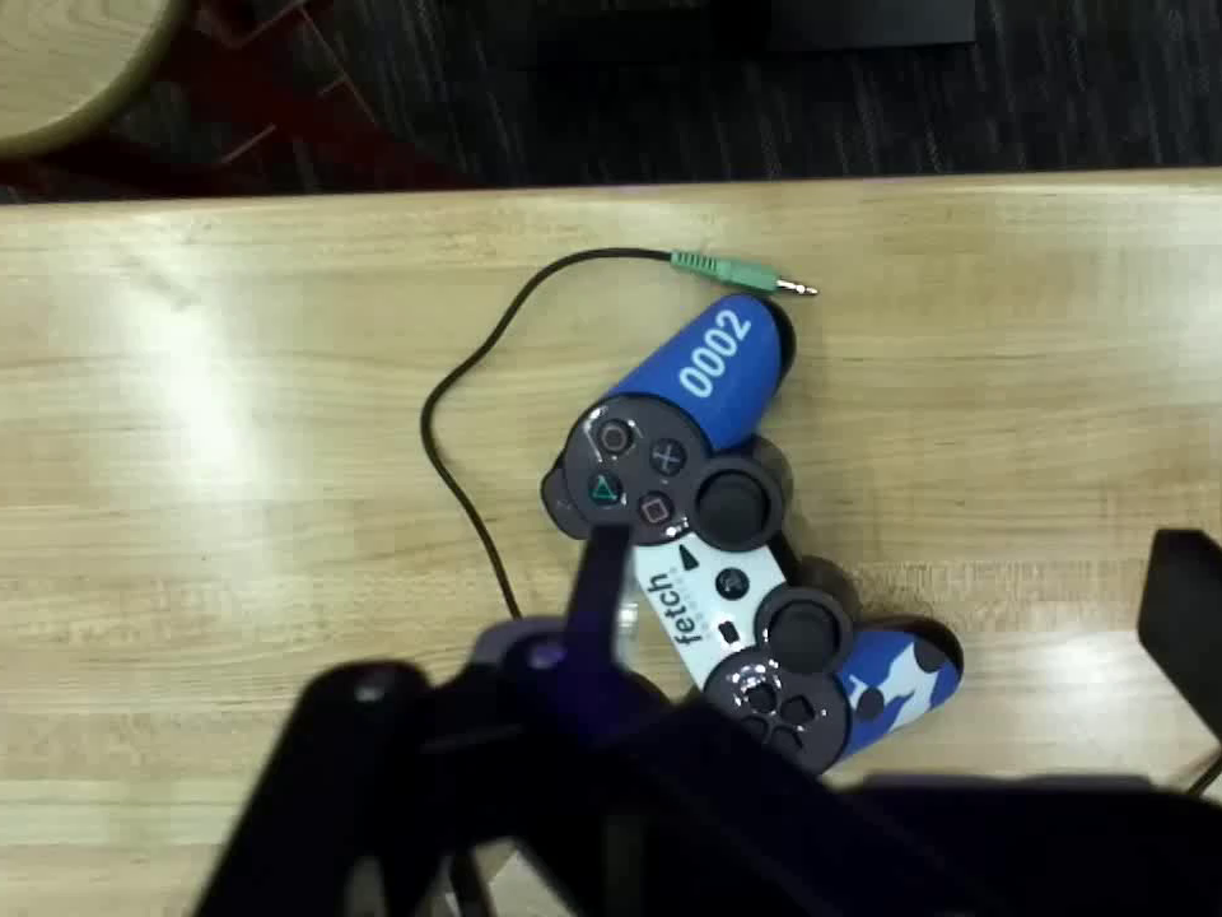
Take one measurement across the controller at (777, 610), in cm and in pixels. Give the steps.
Actual size: about 13.7 cm
Opposite edges: (639, 365), (856, 750)
Size in pixels = sqrt((856 - 639)^2 + (750 - 365)^2) = 442 px
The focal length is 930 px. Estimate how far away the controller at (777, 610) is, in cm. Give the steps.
Distance from the camera = focal length * actual size / size in pixels = 930 * 13.7 / 442 = 28.8 cm
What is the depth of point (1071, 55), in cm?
120.5
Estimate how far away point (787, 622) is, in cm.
27.9
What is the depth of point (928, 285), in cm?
31.5
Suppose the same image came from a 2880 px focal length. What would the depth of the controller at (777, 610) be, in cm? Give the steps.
Distance from the camera = focal length * actual size / size in pixels = 2880 * 13.7 / 442 = 89.3 cm
